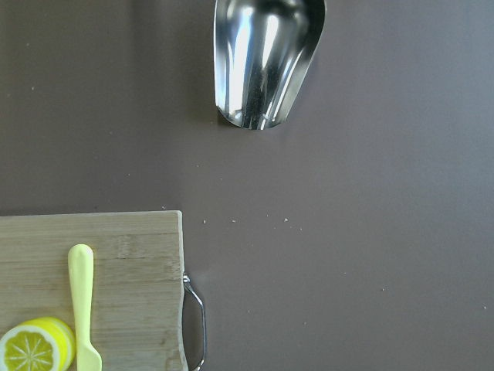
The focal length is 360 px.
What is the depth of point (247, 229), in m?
0.358
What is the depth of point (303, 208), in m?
0.359
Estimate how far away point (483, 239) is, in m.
0.363
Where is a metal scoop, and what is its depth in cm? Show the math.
Pixel: (266, 57)
Edges: (214, 64), (309, 64)
Span in pixels = 309 - 214 = 95 px
True span ~ 8.8 cm
Distance = focal length * true span / span in pixels = 360 * 8.8 / 95 = 33.3 cm
